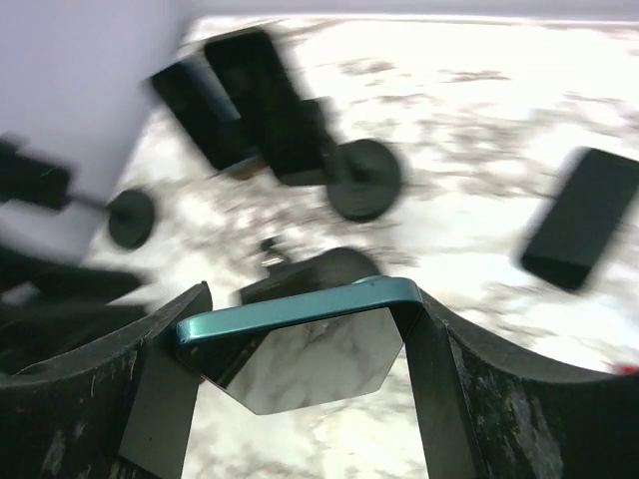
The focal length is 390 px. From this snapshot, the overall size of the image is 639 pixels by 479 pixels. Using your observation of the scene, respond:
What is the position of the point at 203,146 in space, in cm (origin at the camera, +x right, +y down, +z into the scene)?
(-16.0, -12.8, 52.6)

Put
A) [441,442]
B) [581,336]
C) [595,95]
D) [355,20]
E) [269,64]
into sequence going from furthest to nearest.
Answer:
1. [355,20]
2. [595,95]
3. [581,336]
4. [269,64]
5. [441,442]

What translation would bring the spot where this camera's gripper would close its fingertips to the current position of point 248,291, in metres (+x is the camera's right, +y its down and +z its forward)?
(-0.050, 0.018, 0.149)

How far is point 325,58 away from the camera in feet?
1.93

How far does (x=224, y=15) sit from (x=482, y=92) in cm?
50.2

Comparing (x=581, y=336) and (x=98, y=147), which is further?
(x=98, y=147)

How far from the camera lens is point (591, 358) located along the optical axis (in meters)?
0.36

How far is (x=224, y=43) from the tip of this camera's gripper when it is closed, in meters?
0.20

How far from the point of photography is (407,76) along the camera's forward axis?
524mm

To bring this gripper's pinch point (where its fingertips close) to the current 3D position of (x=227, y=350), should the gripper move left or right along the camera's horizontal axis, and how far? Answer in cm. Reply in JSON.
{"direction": "left", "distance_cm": 2.1}

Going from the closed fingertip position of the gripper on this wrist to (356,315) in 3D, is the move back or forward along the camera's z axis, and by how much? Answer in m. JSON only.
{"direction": "back", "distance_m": 0.040}

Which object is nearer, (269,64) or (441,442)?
(441,442)

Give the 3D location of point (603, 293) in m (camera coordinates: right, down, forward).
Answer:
(0.271, 0.050, 0.373)

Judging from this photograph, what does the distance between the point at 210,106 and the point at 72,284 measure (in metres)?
0.28

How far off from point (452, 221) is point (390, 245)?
0.08 metres

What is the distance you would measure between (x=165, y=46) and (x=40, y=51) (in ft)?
0.74

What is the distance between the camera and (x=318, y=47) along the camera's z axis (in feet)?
1.97

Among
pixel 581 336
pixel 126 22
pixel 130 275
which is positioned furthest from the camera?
pixel 126 22

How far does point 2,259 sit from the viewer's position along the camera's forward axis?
0.891 feet

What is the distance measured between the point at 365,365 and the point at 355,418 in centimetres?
31.4

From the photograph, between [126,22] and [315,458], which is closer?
[315,458]

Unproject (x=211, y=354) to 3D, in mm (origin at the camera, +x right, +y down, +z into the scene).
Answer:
(-31, 32, 111)

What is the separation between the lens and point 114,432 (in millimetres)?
80

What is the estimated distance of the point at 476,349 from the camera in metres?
0.08

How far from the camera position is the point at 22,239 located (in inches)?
24.87

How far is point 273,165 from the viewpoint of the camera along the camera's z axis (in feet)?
1.16

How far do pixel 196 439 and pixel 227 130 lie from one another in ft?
1.33
